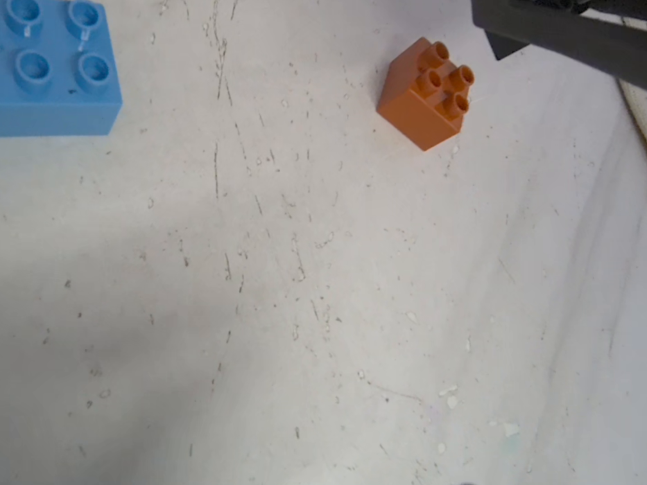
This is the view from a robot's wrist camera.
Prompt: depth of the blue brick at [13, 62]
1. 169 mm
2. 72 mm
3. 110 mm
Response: 3

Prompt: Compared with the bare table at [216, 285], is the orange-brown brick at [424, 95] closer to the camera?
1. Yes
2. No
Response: 2

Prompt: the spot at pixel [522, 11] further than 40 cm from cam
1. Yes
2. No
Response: 2

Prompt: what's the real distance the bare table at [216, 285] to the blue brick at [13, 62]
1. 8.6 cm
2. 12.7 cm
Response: 1

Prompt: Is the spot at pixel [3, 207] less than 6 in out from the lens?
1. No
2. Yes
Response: 2

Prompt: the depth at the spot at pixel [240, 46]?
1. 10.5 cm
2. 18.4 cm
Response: 2

